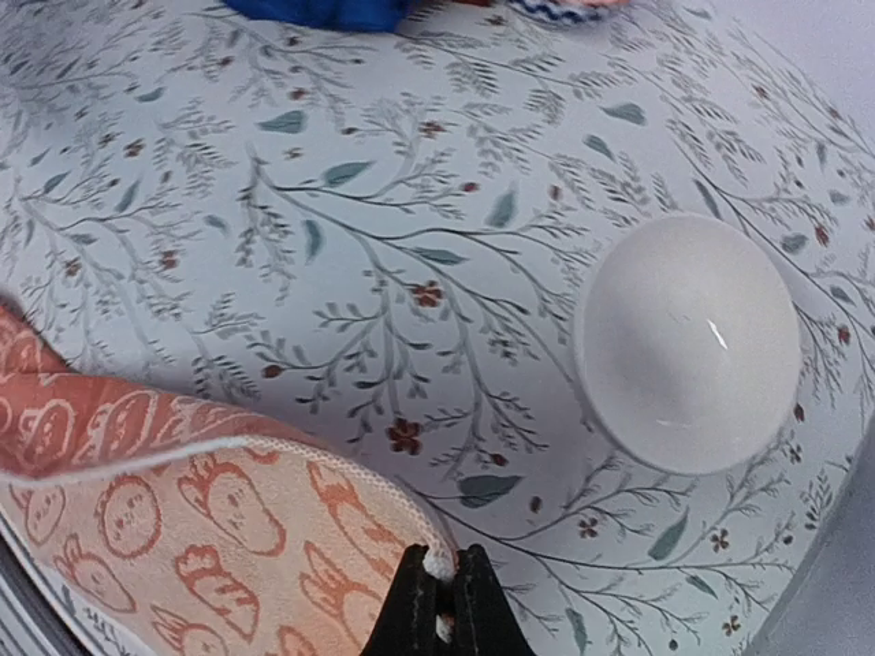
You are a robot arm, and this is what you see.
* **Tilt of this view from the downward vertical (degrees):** 11
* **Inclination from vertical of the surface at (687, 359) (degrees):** 58
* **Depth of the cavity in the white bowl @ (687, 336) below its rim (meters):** 0.05
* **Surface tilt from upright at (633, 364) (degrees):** 72
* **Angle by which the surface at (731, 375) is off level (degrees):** 64
